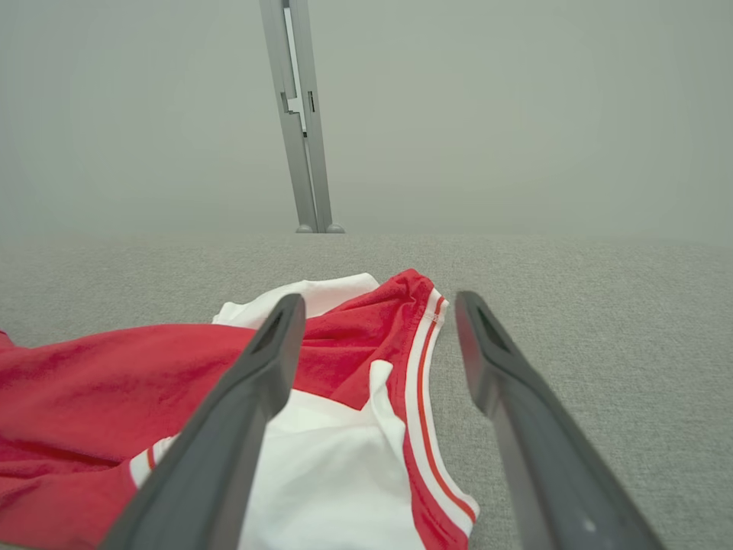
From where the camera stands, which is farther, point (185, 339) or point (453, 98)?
point (453, 98)

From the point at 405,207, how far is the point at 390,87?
223 mm

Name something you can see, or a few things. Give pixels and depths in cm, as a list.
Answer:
- white panel [327, 473]: 16.6 cm

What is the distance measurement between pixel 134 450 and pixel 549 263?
36.5 cm

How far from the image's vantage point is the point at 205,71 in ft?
2.213

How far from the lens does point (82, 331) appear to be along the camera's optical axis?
30.8 cm

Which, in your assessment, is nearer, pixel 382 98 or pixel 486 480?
pixel 486 480

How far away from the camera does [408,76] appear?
0.642 metres

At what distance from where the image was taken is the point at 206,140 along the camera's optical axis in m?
0.738

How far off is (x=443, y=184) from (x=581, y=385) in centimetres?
55.4

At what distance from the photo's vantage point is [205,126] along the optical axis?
725mm

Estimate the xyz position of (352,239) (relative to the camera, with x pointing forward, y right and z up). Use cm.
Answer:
(44.6, -1.6, 4.2)

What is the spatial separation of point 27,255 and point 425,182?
628 mm

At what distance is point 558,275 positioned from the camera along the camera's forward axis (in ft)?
1.140

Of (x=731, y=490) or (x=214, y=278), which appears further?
(x=214, y=278)

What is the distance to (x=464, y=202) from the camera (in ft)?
2.446

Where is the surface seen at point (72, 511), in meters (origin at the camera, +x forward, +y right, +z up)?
(0.173, -0.140, -0.113)

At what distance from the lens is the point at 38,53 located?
68.1 centimetres
